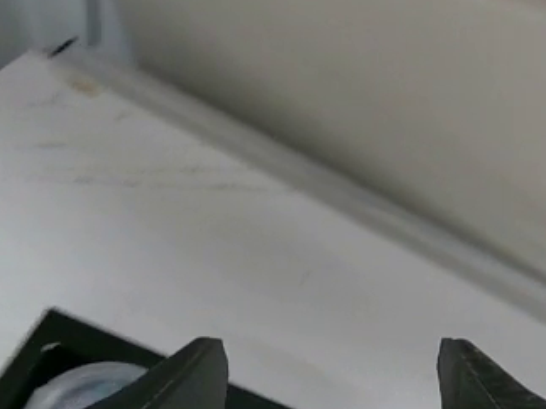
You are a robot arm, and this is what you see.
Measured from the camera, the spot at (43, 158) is fifty-one centimetres away.
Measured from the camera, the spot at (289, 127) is fifty-eight centimetres away.
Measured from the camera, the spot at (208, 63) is sixty centimetres away.
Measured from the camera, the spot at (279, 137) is sixty centimetres away.
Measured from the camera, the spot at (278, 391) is forty-two centimetres away.
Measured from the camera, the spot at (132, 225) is forty-eight centimetres away.
